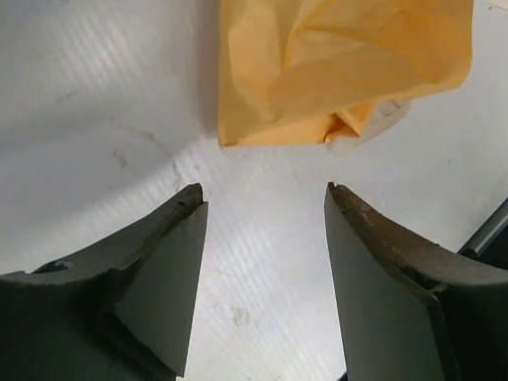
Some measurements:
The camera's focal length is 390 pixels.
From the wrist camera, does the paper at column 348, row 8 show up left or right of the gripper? right
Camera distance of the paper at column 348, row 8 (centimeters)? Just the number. 17.4
